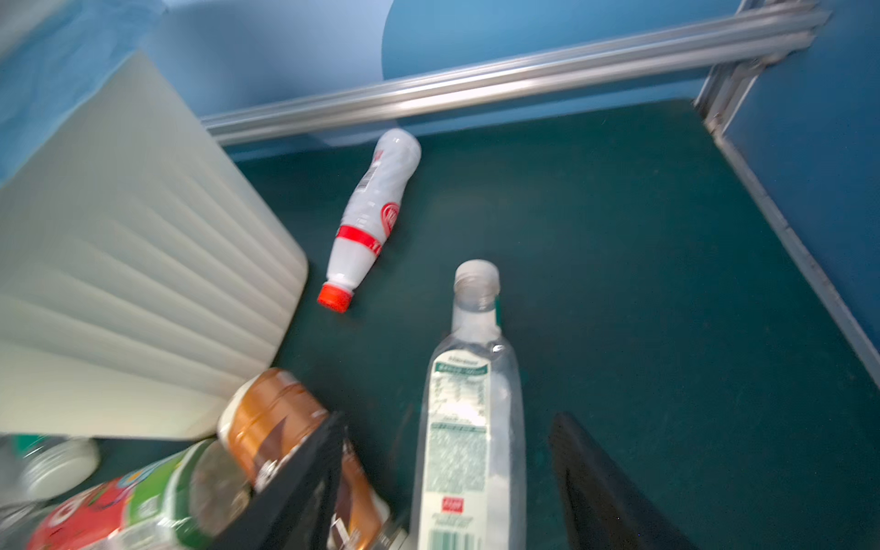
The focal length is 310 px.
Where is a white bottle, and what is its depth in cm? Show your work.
Pixel: (374, 203)
Edge pixels: (327, 307), (408, 133)
Span in pixels = sqrt((408 - 327)^2 + (307 - 133)^2) = 192 px
True span ≈ 20.6 cm
Distance from the camera = focal length * true span / span in pixels = 310 * 20.6 / 192 = 33.3 cm
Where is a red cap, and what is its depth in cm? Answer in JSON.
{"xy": [334, 296], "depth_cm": 30.1}
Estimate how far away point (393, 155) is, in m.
0.355
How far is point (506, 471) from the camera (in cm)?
18.2
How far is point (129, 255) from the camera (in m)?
0.181
